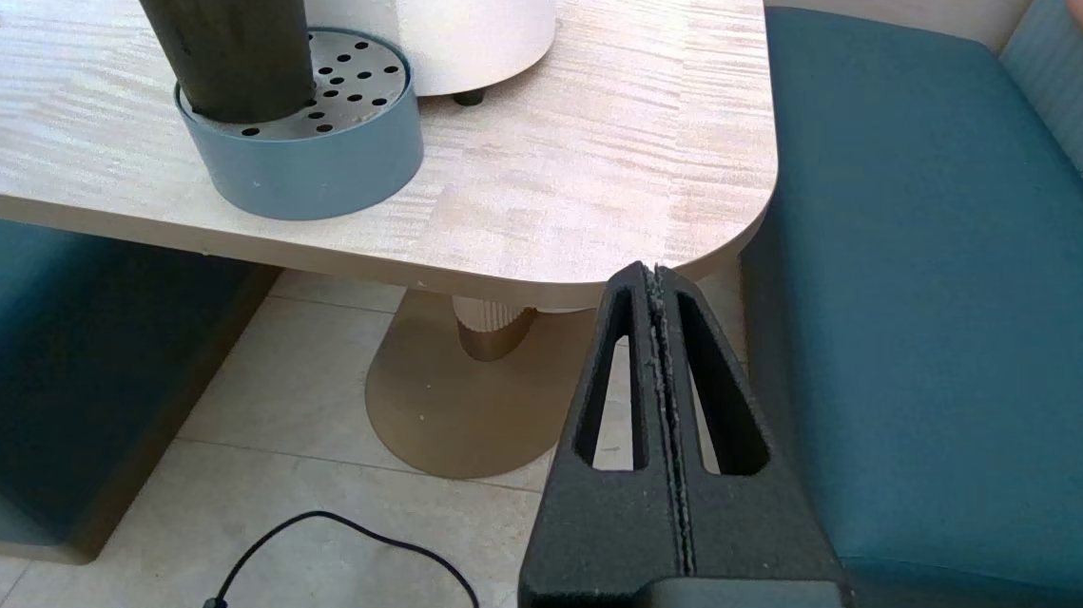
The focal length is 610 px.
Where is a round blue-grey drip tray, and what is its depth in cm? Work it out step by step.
Pixel: (305, 166)
Edge pixels: (210, 173), (413, 86)
Size in pixels = sqrt((413 - 210)^2 + (173 - 86)^2) = 221 px
Real size: about 11.2 cm
Distance = focal length * real size / size in pixels = 610 * 11.2 / 221 = 30.9 cm
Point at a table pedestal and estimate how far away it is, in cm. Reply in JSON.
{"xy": [465, 413], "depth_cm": 109.3}
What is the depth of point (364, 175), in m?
0.326
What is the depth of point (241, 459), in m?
1.006
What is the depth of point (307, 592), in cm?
88.9
